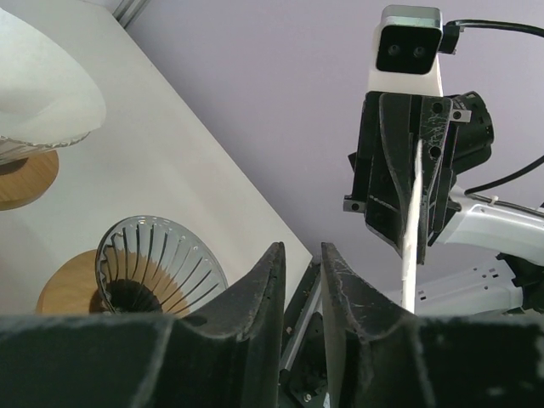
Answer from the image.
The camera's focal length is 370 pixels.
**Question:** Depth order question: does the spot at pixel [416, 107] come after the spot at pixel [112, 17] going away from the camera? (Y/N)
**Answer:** N

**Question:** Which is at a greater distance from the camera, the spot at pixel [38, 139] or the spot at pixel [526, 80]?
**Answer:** The spot at pixel [526, 80]

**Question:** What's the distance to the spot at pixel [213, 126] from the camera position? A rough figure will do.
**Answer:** About 34 in

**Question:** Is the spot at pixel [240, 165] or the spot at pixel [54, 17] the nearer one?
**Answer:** The spot at pixel [54, 17]

